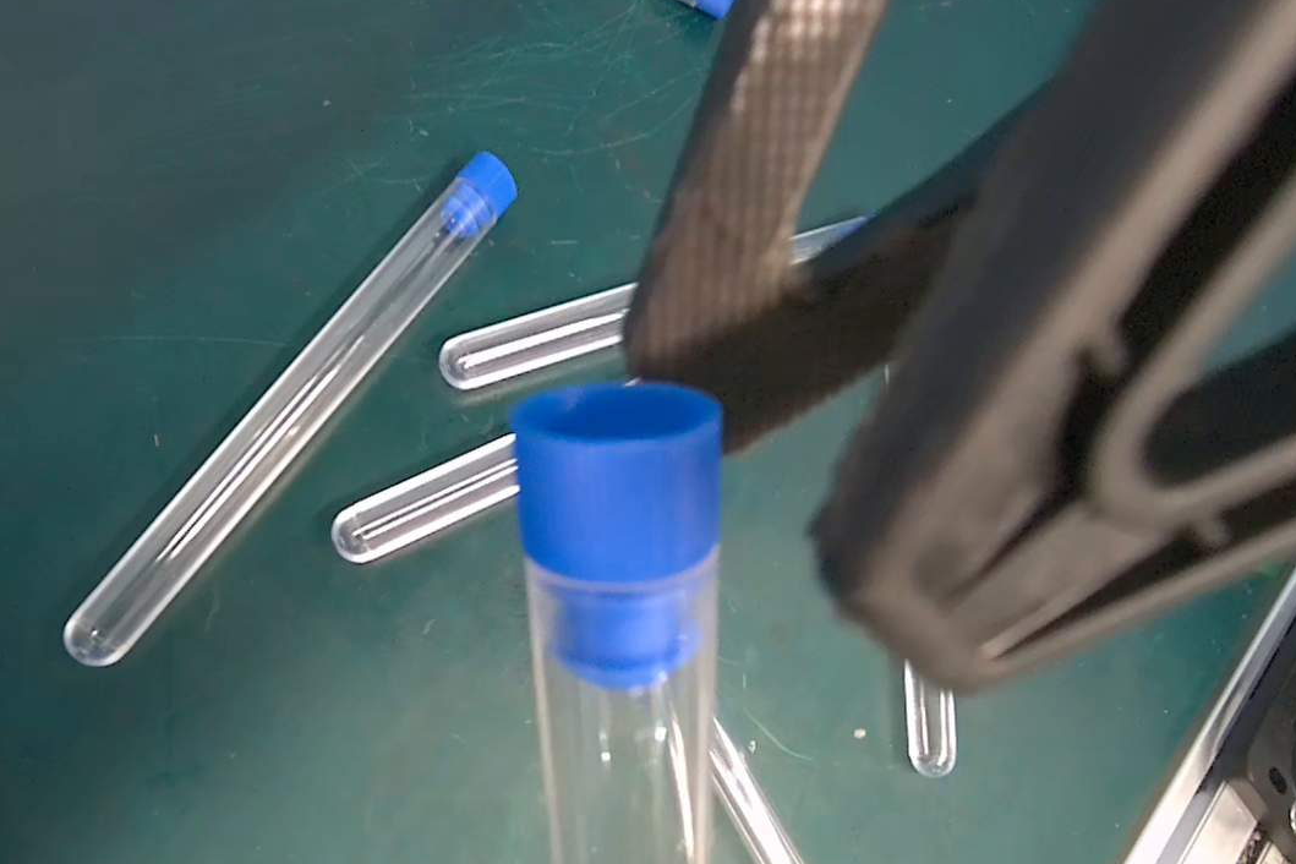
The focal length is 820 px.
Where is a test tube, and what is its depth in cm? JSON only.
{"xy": [364, 327], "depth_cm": 21.9}
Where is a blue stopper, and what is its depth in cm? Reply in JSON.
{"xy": [477, 195], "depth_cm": 22.5}
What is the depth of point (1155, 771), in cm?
29.7
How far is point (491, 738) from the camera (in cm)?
21.8
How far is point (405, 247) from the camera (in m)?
0.226
